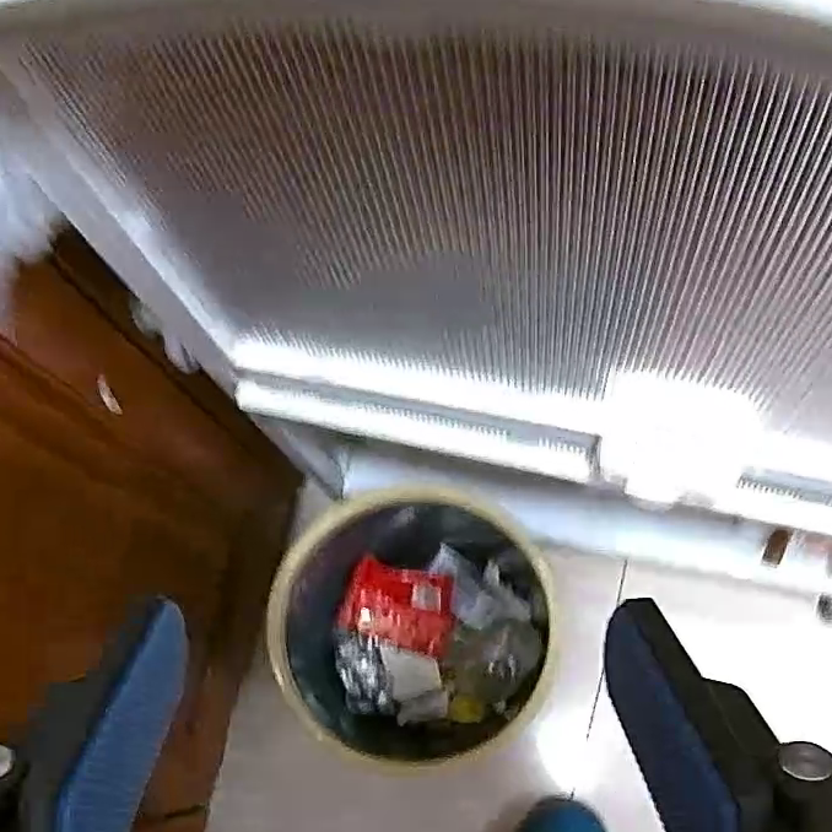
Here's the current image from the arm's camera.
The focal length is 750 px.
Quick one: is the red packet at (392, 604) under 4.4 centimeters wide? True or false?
False

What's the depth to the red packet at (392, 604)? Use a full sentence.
The distance from the camera to the red packet at (392, 604) is 72.2 centimeters.

